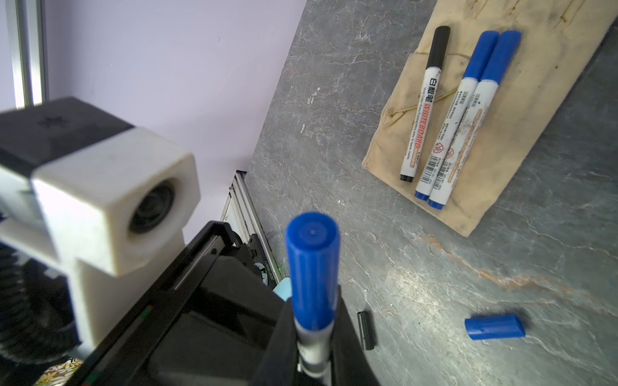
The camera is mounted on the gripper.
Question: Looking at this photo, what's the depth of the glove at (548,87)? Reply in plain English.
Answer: The depth of the glove at (548,87) is 149 mm.

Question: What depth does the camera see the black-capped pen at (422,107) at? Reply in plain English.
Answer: Relative to the camera, the black-capped pen at (422,107) sits at a depth of 207 mm.

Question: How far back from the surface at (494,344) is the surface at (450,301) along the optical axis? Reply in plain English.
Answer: Compared with the surface at (494,344), the surface at (450,301) is farther from the lens by 25 mm.

